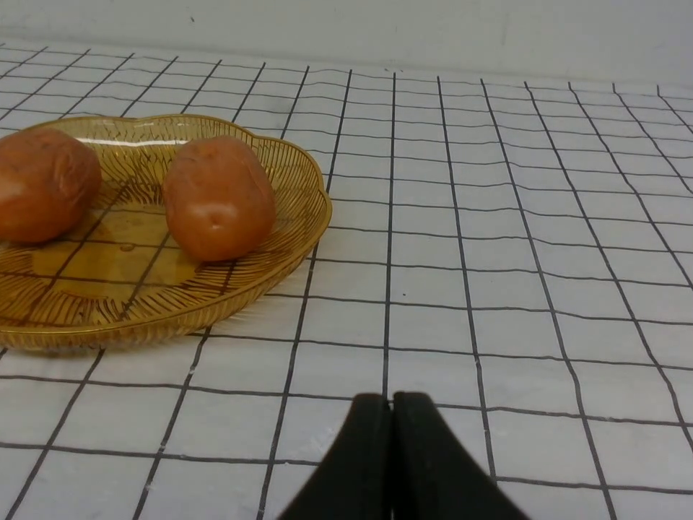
<question>Which one's nearer, pixel <87, 74> or pixel <85, 367>?</question>
<answer>Pixel <85, 367>.</answer>
<question>Depth of pixel <561, 120> from the viewer?</question>
<answer>~24.8 in.</answer>
<question>Can you estimate how far pixel <87, 74> is from pixel <41, 488>?</question>
<answer>~20.1 in.</answer>
<question>From the camera's viewpoint, is pixel <521, 317> closer in than pixel <387, 157>?</question>
<answer>Yep.</answer>
<question>Can you see whether pixel <573, 361> or pixel <41, 488> is farther from the camera?</question>
<answer>Pixel <573, 361>.</answer>
<question>What is the Euclidean distance between pixel <521, 317> and pixel <573, 361>?</question>
<answer>~1.6 in.</answer>
